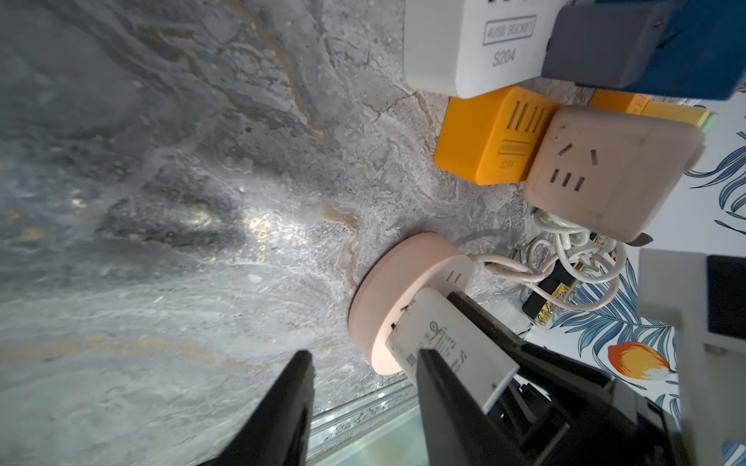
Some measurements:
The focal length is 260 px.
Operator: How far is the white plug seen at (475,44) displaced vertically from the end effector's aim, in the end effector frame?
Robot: Looks like 3.9in up.
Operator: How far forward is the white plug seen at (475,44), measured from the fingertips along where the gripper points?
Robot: Close to 2.0in.
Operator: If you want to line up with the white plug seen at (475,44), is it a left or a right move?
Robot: The answer is right.
